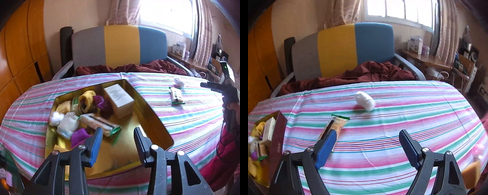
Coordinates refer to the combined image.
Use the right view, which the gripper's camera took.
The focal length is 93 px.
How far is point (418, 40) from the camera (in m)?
0.771
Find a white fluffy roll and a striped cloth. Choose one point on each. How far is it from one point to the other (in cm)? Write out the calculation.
White fluffy roll: at (365, 102), depth ≈ 29.8 cm
Striped cloth: at (398, 120), depth ≈ 27.6 cm
Offset across the image ≈ 11.7 cm
Depth offset = 29.8 - 27.6 = 2.2 cm
Distance = √(offset across the image² + depth offset²) = √(11.7² + 2.2²) = 11.9 cm
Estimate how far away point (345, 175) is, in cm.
16.3
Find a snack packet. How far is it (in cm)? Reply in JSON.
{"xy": [336, 126], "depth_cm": 23.9}
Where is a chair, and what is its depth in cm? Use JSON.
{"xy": [341, 48], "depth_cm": 73.4}
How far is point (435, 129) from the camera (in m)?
0.237
